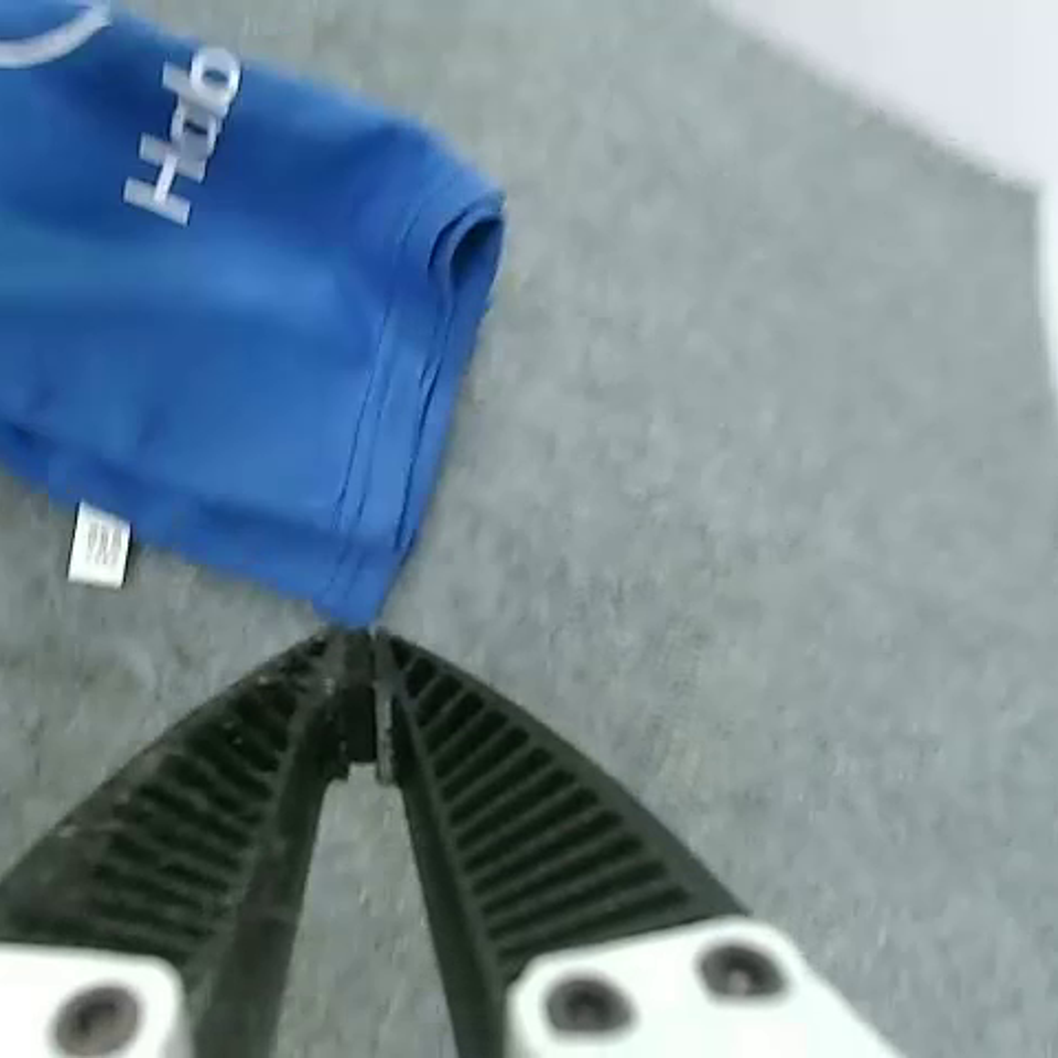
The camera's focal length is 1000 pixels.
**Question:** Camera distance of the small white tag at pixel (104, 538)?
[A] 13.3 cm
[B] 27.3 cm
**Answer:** [B] 27.3 cm

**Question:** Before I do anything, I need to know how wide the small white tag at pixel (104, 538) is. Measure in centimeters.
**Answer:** 1.4 cm

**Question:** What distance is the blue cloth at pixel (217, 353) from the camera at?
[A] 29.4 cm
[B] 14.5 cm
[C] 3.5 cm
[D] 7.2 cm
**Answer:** [A] 29.4 cm

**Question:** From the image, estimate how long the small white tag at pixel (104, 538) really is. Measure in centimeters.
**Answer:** 2.0 cm

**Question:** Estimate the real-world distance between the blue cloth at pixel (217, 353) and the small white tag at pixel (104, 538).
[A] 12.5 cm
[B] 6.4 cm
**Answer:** [B] 6.4 cm

